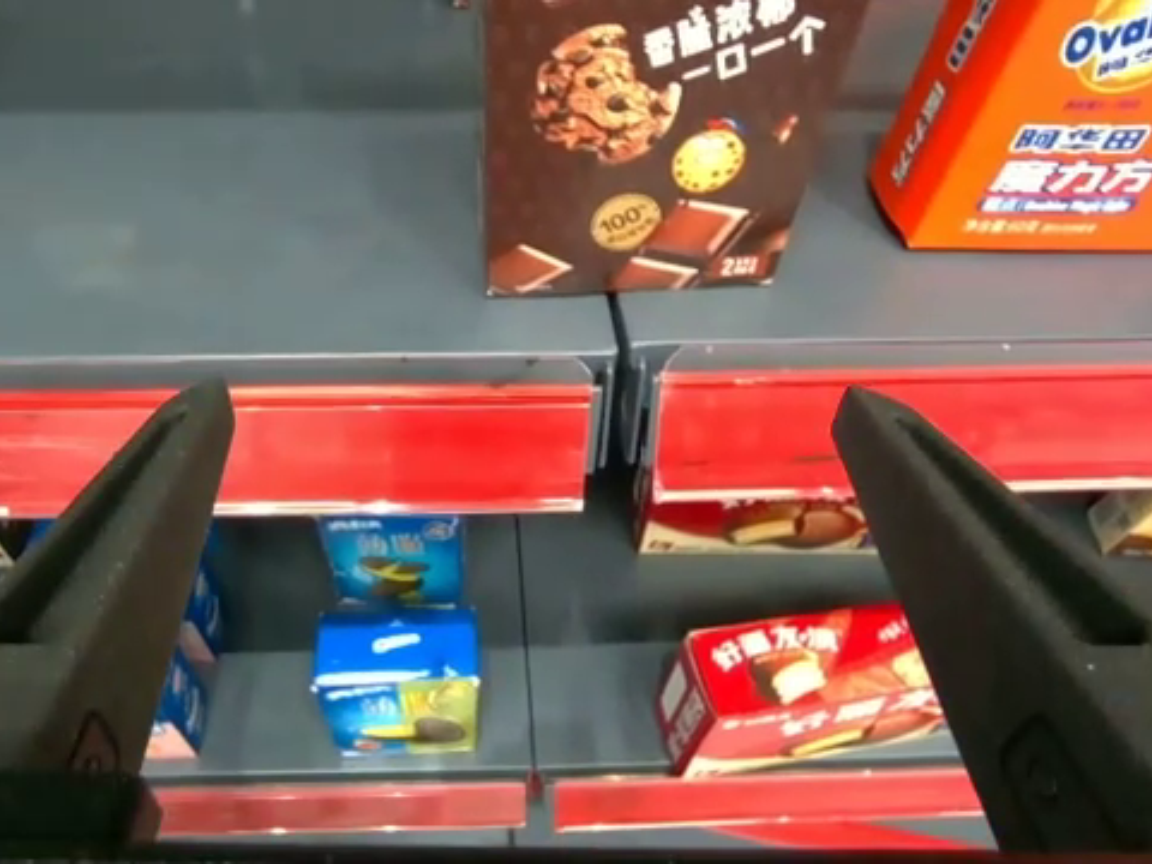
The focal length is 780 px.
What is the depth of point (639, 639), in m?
0.549
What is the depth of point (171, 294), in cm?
23.4
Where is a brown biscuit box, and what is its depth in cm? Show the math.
Pixel: (661, 97)
Edge pixels: (486, 148), (812, 148)
Size in the image = 812 - 486 = 326 px
Actual size ~ 8.1 cm
Distance = focal length * actual size / size in the image = 780 * 8.1 / 326 = 19.4 cm
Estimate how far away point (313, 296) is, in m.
0.232
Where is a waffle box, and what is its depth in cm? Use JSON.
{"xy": [793, 687], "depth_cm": 43.3}
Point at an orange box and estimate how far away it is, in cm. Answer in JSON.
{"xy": [1071, 142], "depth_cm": 20.6}
